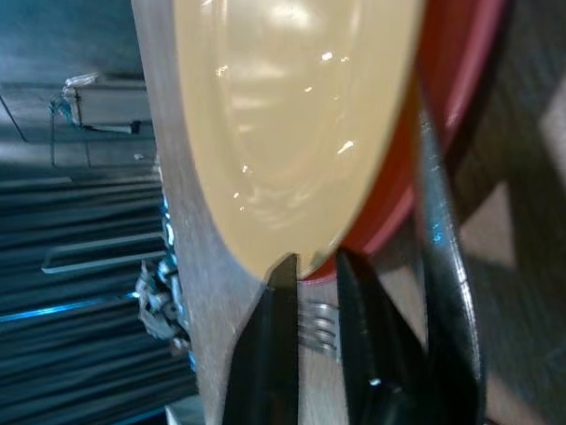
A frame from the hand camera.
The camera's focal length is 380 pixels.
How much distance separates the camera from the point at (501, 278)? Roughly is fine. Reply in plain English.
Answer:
Measured from the camera, the point at (501, 278) is 4 in away.
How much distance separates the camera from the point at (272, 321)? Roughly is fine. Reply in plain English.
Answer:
Measured from the camera, the point at (272, 321) is 3 in away.
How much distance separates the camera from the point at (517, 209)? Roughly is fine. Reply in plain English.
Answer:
Measured from the camera, the point at (517, 209) is 3 in away.
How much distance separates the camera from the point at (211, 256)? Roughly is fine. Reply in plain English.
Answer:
Measured from the camera, the point at (211, 256) is 13 in away.
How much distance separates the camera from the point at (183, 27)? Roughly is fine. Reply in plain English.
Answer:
Measured from the camera, the point at (183, 27) is 9 in away.
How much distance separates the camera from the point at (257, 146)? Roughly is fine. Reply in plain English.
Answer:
Measured from the camera, the point at (257, 146) is 7 in away.
